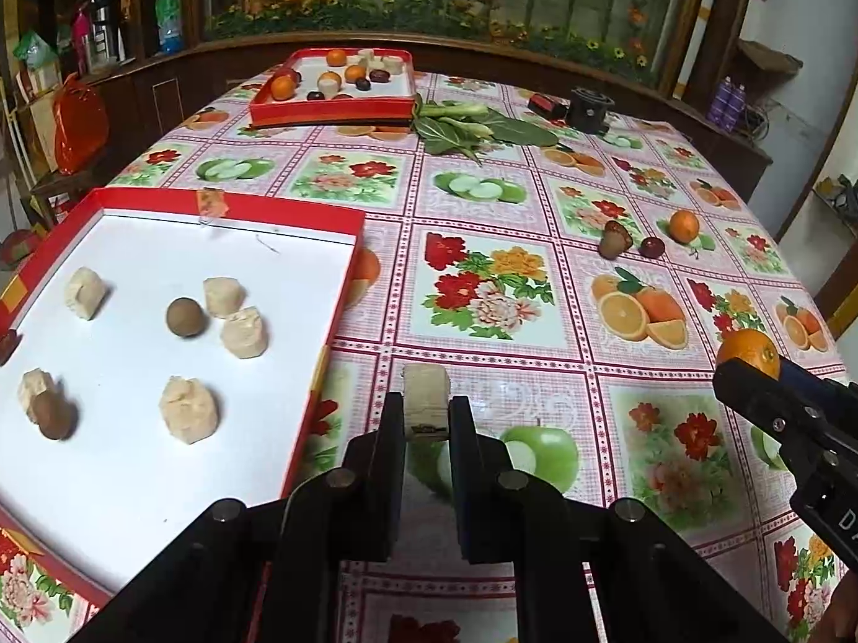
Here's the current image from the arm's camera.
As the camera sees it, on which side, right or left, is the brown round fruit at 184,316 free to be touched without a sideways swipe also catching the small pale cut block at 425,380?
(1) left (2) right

(1)

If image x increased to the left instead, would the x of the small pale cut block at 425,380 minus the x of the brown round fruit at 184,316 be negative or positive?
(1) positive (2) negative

(2)

